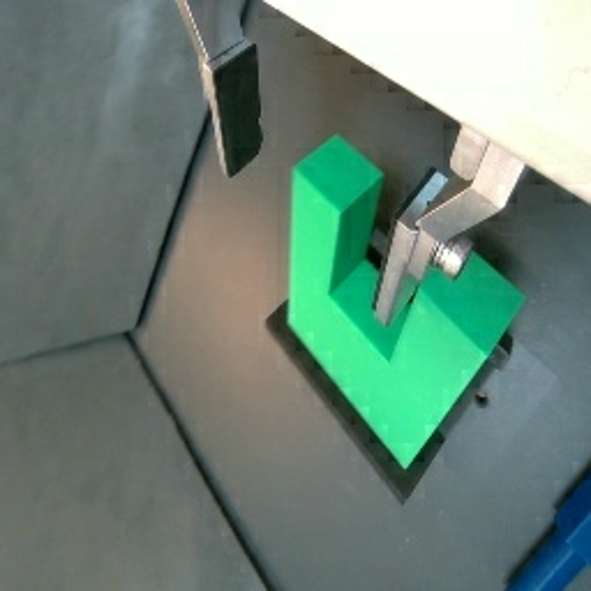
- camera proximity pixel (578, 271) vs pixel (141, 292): pixel (578, 271)
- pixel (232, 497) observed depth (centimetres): 32.0
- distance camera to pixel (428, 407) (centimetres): 16.2
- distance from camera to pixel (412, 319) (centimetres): 14.6
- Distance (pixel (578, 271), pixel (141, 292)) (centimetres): 35.0
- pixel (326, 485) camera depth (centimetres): 26.7
